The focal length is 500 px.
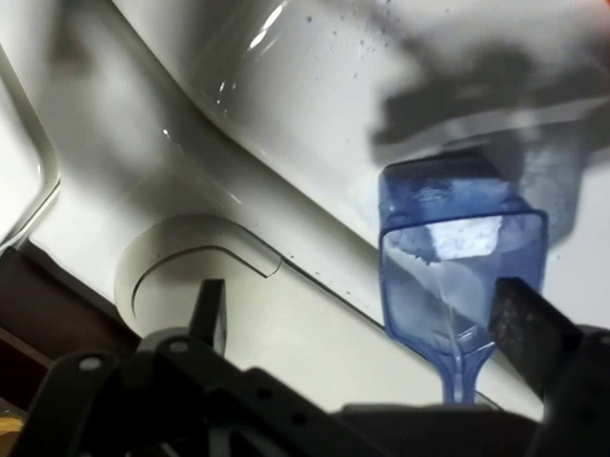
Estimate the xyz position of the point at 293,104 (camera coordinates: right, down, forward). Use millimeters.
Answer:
(-6, -59, 235)

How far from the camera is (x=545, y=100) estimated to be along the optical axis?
23.4 centimetres

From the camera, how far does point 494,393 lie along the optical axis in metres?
0.386

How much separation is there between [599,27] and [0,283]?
0.326 m

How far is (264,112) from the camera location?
9.39 inches

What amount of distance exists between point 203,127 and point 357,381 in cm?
22.5

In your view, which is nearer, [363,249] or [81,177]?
[81,177]

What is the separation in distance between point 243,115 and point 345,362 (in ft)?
0.652

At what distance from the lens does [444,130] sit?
244 millimetres

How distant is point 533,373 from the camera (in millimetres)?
141

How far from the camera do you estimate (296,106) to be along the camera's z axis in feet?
0.775

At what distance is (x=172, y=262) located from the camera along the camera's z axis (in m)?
0.286

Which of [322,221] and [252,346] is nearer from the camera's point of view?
[322,221]

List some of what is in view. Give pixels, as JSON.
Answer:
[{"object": "translucent blue plastic scoop", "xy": [455, 277]}]

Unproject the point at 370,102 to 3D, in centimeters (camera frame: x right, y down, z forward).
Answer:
(3.0, -5.9, 23.4)

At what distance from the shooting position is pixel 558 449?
0.255ft

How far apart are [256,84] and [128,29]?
0.219ft

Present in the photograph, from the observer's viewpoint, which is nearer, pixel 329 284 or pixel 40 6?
pixel 40 6
